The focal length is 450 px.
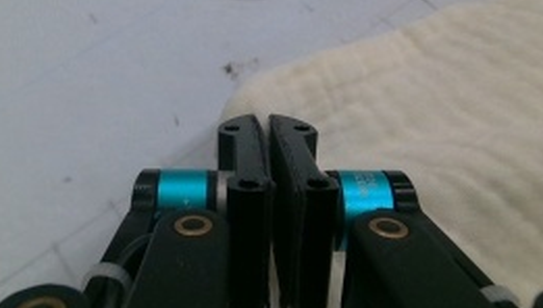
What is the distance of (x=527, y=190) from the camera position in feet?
0.386

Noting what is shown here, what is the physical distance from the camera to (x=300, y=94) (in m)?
0.142

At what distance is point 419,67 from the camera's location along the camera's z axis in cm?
15.9

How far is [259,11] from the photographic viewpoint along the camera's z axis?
0.561 feet

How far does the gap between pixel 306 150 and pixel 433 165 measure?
4.7cm

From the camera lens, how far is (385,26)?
0.173 meters

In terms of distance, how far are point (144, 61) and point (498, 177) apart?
0.114 metres

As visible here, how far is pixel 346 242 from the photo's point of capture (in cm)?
8.3

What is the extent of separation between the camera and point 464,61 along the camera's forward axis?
16.1cm

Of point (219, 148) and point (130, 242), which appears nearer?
point (130, 242)

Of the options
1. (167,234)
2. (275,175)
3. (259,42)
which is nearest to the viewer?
(167,234)

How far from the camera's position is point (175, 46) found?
160mm

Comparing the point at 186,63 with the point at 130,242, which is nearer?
the point at 130,242

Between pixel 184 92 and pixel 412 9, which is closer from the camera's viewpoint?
pixel 184 92

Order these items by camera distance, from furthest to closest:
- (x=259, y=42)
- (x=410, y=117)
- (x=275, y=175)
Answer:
(x=259, y=42) → (x=410, y=117) → (x=275, y=175)

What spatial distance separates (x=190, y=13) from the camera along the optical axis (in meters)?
0.168

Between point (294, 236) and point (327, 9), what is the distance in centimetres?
11.7

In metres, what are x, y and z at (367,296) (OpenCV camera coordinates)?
(0.014, 0.021, 0.071)

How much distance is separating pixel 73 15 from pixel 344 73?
0.103 metres

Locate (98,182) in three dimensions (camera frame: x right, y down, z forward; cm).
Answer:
(-5.3, 0.9, 13.5)

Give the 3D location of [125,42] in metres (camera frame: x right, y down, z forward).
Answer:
(-0.054, -0.041, 0.159)

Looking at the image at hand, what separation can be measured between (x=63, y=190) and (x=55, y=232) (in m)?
0.013

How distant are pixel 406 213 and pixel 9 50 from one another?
146 millimetres
